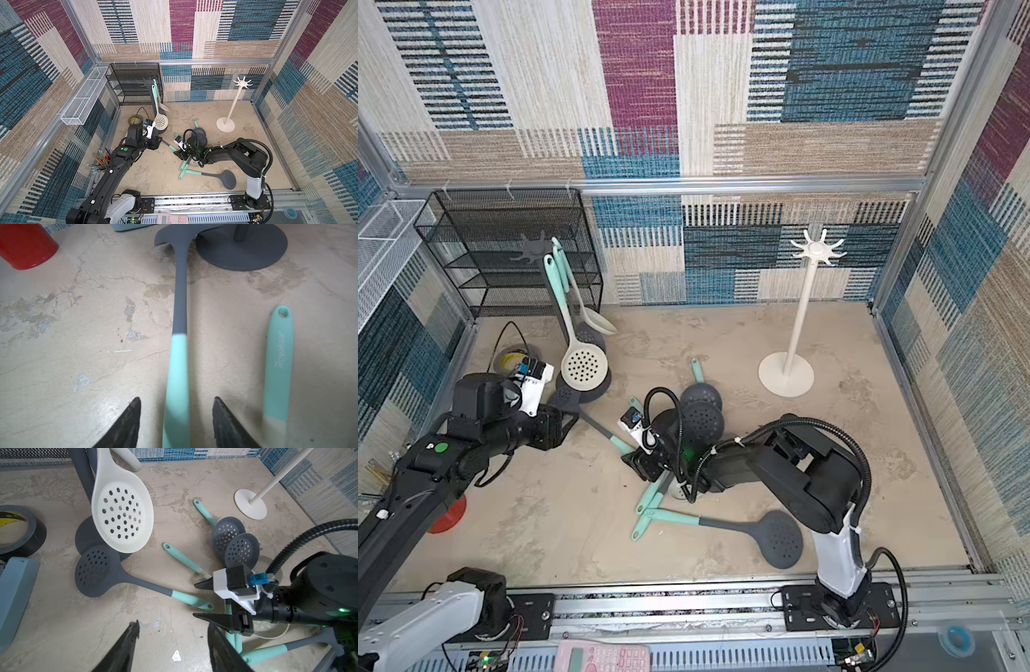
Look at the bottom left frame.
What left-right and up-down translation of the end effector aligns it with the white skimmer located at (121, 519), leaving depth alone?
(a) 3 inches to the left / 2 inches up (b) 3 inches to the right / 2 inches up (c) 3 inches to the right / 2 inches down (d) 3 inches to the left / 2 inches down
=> (a) 3 inches to the left / 2 inches up
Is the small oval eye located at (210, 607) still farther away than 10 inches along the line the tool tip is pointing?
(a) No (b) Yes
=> (a) No
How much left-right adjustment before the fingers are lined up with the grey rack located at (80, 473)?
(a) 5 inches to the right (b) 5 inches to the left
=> (b) 5 inches to the left
